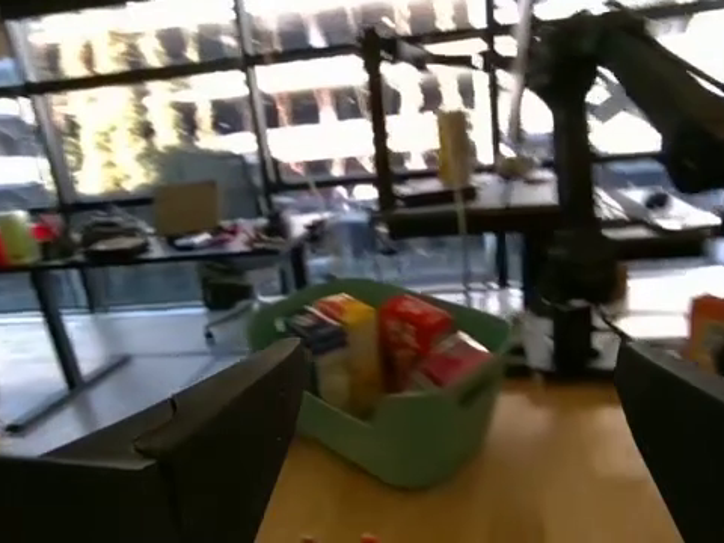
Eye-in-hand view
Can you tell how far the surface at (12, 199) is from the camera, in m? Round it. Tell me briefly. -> I'd estimate 3.8 metres.
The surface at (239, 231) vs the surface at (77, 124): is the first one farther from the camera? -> Nope
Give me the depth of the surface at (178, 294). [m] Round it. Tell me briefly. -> Estimated at 3.8 metres.
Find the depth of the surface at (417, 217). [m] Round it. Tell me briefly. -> 1.1 metres.
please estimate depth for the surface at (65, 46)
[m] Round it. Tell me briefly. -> 3.5 metres, roughly.
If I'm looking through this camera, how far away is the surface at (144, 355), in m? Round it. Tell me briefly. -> 3.1 metres, roughly.
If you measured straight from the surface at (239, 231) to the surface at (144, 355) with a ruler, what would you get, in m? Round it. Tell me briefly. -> The distance is about 1.4 metres.
